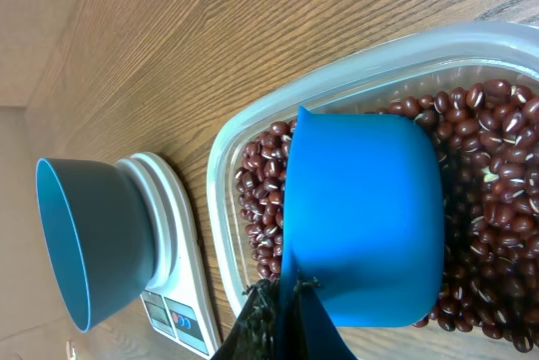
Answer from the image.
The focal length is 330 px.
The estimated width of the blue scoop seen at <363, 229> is 0.05 meters.
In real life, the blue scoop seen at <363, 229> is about 0.07 meters long.
